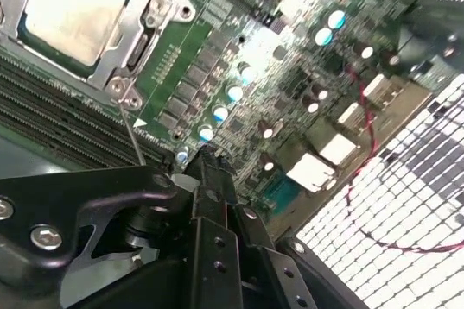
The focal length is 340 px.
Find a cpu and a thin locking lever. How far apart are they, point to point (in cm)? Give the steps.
Cpu: at (75, 20), depth ≈ 16.8 cm
Thin locking lever: at (131, 131), depth ≈ 20.5 cm
Gap in the image plane ≈ 5.4 cm
Depth gap = 20.5 - 16.8 = 3.7 cm
Distance = √(gap in the image plane² + depth gap²) = √(5.4² + 3.7²) = 6.5 cm
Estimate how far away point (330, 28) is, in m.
0.17
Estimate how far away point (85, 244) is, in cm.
9.2
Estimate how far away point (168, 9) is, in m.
0.17
